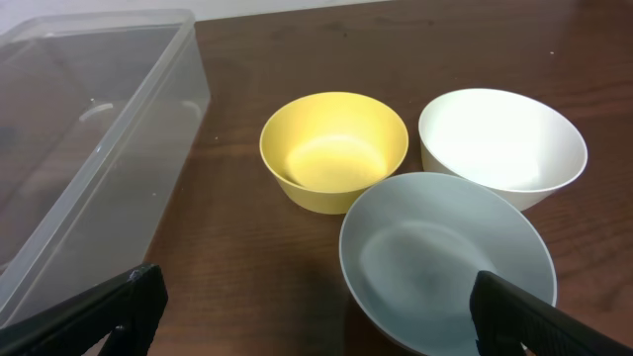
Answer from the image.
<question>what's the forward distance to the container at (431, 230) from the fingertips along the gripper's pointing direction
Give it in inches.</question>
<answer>roughly 5.3 inches</answer>
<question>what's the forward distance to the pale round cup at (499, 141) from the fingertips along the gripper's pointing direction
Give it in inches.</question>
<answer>roughly 8.4 inches</answer>
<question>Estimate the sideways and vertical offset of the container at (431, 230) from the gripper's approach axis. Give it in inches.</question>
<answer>3.5 inches right / 2.7 inches down</answer>
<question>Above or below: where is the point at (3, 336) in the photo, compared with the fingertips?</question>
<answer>below</answer>
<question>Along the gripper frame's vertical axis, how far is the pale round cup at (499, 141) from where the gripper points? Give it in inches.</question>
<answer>0.9 inches down</answer>
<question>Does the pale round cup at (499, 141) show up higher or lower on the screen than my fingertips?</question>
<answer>higher</answer>
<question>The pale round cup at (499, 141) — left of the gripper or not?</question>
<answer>no</answer>
